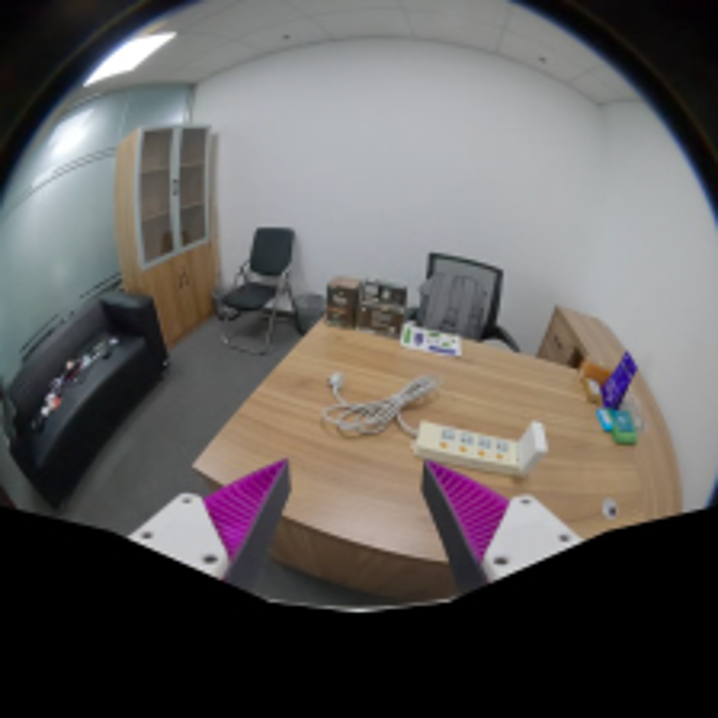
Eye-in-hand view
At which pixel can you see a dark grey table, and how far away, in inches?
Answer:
Dark grey table not visible
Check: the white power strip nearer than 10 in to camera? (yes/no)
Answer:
No
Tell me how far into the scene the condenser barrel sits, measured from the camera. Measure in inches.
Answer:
Not found
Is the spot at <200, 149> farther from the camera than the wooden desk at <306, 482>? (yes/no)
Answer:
Yes
